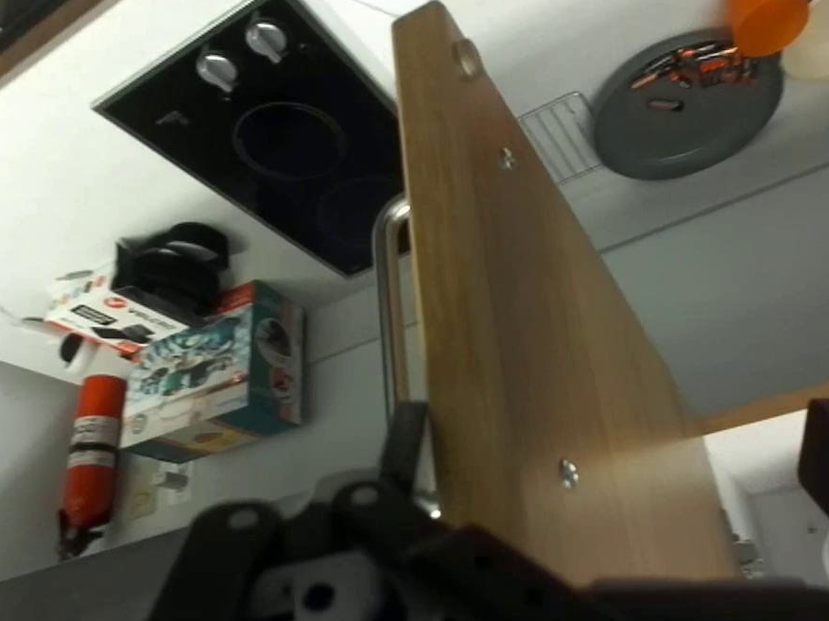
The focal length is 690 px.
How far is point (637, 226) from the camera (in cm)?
104.1
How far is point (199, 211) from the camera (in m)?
0.993
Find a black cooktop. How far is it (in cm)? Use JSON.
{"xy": [285, 139], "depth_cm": 87.8}
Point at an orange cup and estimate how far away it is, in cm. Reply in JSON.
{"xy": [763, 26], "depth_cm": 73.6}
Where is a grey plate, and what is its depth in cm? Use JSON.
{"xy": [664, 153], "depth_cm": 95.4}
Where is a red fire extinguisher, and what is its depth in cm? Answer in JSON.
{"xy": [92, 493], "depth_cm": 120.9}
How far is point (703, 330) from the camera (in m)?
0.953
